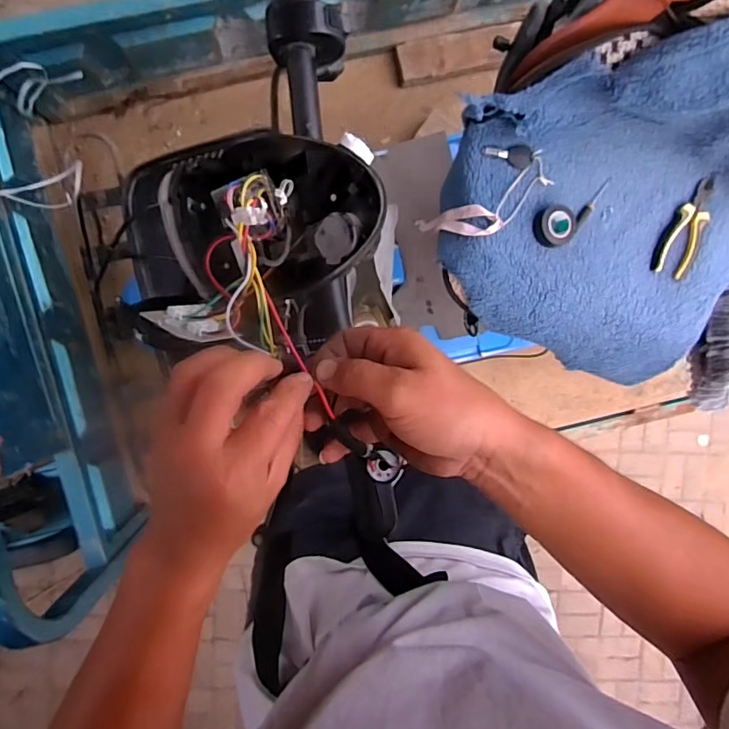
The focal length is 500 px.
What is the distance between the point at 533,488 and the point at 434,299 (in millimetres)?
859

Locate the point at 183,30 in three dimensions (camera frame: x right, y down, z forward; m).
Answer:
(-0.377, -0.699, 1.046)

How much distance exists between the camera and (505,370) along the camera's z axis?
1.35 metres

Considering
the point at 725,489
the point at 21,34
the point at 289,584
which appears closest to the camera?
the point at 289,584

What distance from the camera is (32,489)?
1.21 metres

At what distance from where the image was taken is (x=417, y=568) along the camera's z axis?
500 mm

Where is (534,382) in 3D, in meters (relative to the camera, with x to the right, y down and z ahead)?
(0.464, 0.050, 1.362)

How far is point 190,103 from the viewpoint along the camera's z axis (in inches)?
48.08

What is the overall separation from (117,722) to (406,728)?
0.553 ft

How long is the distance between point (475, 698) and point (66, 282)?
119.5cm

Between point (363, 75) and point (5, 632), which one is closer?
point (5, 632)

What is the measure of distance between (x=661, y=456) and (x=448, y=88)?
166.1cm

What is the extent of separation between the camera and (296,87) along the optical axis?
1.213ft

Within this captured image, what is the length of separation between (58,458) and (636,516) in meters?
1.05

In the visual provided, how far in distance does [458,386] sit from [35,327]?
98.5 centimetres

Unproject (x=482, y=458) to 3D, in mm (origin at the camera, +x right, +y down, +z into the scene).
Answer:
(67, 53, 283)

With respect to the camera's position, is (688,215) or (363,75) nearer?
(688,215)

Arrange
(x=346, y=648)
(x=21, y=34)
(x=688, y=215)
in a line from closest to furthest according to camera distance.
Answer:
(x=346, y=648), (x=688, y=215), (x=21, y=34)

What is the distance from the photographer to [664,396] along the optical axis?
54.36 inches

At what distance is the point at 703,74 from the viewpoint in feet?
1.85

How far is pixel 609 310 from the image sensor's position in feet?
2.49

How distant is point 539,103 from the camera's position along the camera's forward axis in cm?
64.4

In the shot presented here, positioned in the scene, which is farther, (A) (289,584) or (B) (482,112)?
(B) (482,112)
